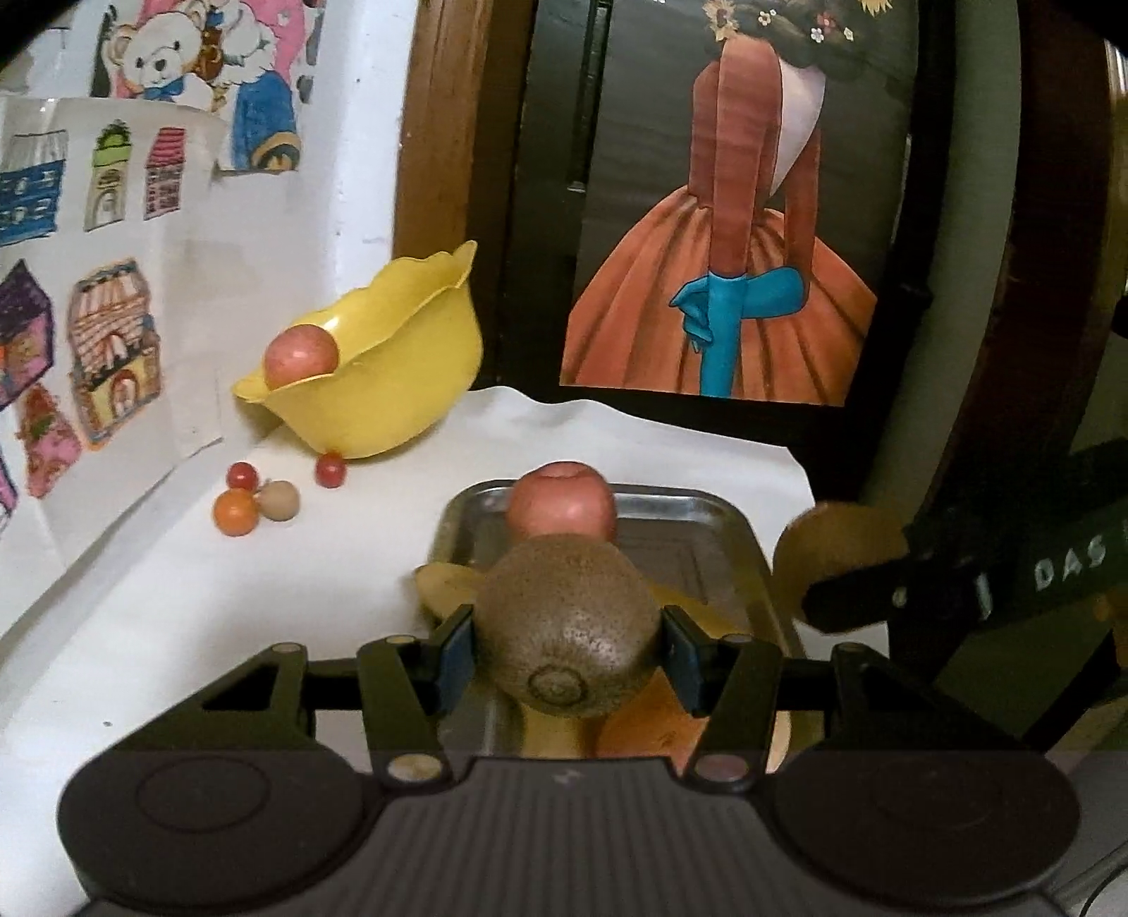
the small red fruit at (330,469) distance from lens ... 35 cm
farther object (the kiwi at (565,616) | the yellow bowl) ... the yellow bowl
the kiwi at (565,616) width across ... 5 cm
